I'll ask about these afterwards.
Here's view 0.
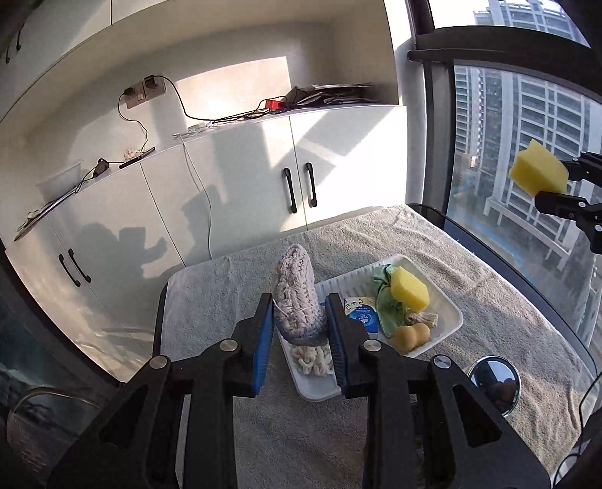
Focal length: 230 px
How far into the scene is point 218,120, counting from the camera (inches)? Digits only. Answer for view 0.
26.6
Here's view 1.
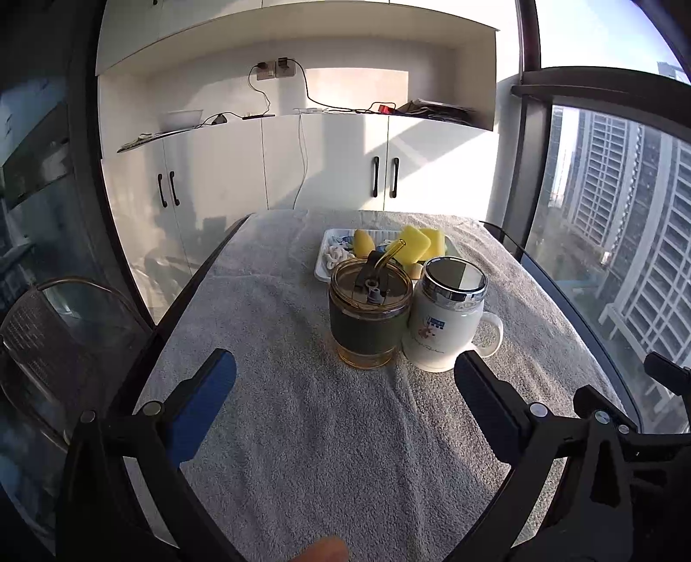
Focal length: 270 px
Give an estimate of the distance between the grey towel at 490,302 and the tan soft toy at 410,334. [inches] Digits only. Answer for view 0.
8.1
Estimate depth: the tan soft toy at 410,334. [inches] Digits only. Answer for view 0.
11.4
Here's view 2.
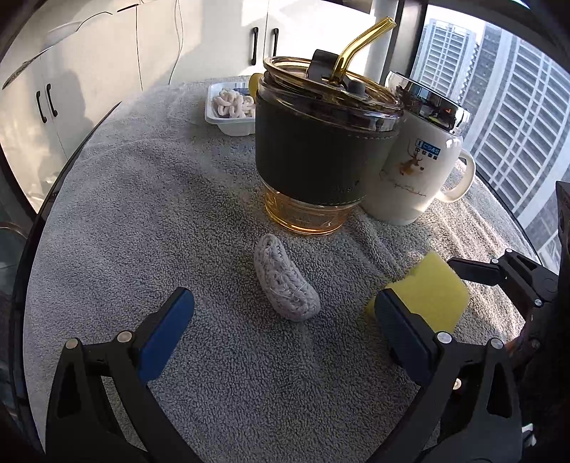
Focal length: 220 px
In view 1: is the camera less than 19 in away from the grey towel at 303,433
Yes
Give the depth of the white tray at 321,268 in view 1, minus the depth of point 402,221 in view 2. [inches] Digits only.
10.6
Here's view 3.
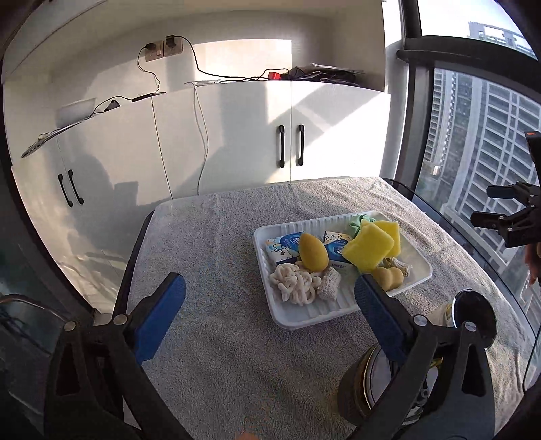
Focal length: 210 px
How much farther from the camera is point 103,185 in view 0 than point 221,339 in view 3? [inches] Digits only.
7.7
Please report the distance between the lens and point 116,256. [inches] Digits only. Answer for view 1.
36.1
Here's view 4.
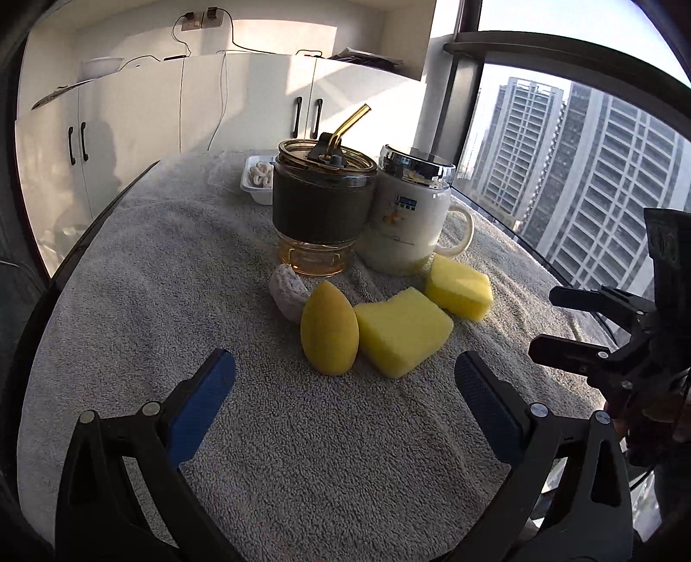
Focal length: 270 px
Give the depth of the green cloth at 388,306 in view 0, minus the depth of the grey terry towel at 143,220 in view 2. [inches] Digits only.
7.6
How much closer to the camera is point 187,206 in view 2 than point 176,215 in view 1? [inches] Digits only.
26.4
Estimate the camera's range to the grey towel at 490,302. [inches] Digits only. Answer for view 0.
12.8
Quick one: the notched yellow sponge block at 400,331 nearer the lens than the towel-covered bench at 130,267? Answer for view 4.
Yes
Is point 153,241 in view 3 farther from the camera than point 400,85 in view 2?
Yes
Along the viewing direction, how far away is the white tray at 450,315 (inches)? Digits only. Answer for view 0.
12.4
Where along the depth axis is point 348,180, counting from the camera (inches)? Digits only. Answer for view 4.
7.5
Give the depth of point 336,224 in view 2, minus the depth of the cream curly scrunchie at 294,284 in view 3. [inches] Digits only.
-3.8
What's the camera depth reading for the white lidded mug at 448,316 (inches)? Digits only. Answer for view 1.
10.0
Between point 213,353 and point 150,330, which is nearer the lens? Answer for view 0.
point 213,353
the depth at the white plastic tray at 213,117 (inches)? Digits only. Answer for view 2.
8.5
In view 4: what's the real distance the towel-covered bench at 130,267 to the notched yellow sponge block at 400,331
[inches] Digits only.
10.4
